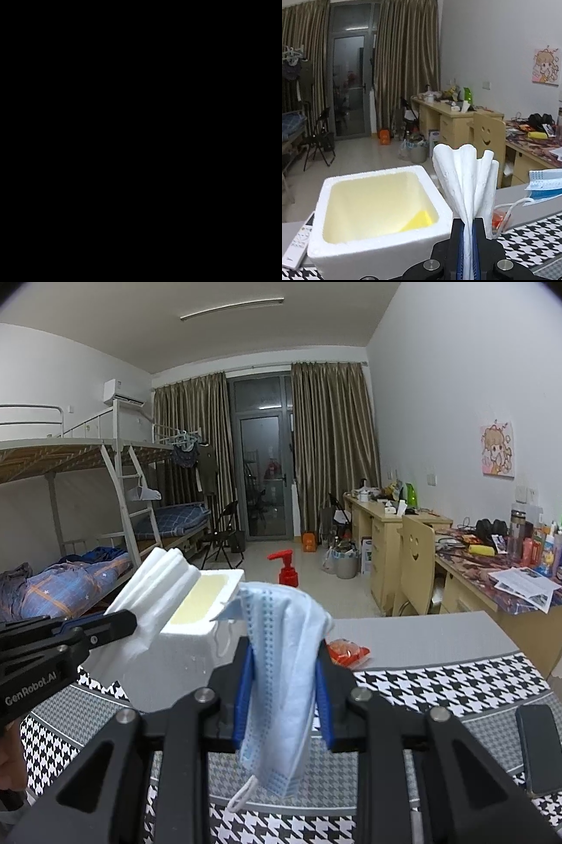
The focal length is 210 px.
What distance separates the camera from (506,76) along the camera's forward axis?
188.9 centimetres

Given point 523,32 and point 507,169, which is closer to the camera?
point 507,169

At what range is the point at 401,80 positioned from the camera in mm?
3680

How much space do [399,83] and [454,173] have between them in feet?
12.133

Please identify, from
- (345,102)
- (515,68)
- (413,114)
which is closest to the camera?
(515,68)

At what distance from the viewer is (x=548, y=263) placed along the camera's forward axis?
285 millimetres

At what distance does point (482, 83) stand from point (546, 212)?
2.154 meters

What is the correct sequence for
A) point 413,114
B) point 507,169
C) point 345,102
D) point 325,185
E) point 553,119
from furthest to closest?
1. point 345,102
2. point 413,114
3. point 553,119
4. point 507,169
5. point 325,185

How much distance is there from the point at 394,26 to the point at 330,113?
1.926 m

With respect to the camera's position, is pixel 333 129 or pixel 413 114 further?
pixel 333 129

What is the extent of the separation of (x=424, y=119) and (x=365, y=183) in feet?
8.511

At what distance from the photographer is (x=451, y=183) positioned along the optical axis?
129 mm

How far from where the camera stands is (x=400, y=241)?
0.186 m

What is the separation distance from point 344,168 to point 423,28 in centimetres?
276.7

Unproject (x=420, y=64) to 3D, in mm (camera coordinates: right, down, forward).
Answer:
(-71, -1405, 3679)

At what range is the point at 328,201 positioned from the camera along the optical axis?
0.848ft

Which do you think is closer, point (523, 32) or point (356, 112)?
point (523, 32)

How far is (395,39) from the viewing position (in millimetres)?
3423

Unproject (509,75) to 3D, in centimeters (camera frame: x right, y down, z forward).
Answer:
(82.5, -66.7, 184.0)

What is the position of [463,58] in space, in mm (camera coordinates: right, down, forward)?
(545, -1207, 2806)

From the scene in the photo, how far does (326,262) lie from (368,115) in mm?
3808

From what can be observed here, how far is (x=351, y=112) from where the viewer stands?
3771mm

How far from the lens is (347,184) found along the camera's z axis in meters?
0.319
